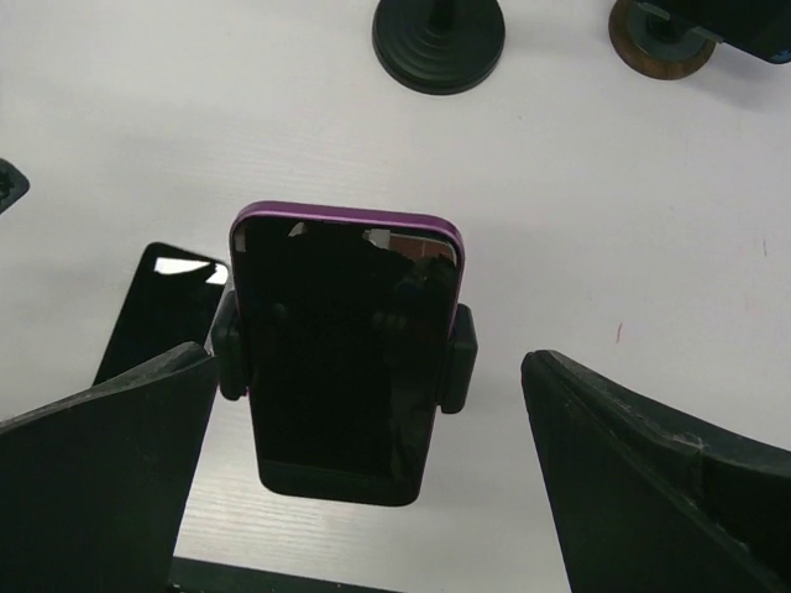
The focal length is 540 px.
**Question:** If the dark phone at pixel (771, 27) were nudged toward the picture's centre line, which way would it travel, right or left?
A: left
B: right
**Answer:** A

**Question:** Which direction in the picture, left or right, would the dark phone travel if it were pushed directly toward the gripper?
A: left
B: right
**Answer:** A

